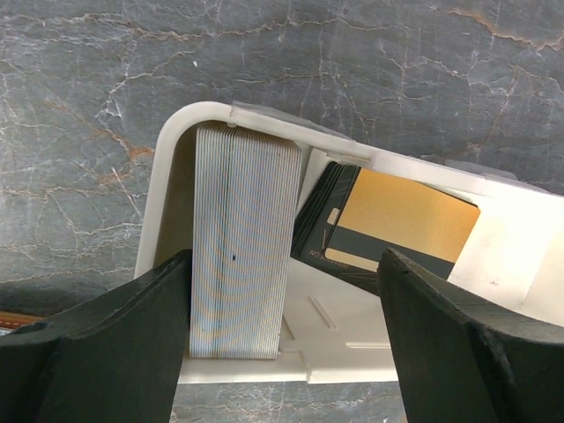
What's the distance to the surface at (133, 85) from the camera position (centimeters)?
15.8 cm.
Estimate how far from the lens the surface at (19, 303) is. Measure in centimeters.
17.0 cm.
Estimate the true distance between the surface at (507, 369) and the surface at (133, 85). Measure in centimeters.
15.9 cm.
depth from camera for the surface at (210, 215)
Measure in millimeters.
128 mm.
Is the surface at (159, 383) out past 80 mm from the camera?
Yes.
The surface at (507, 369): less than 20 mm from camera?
No.
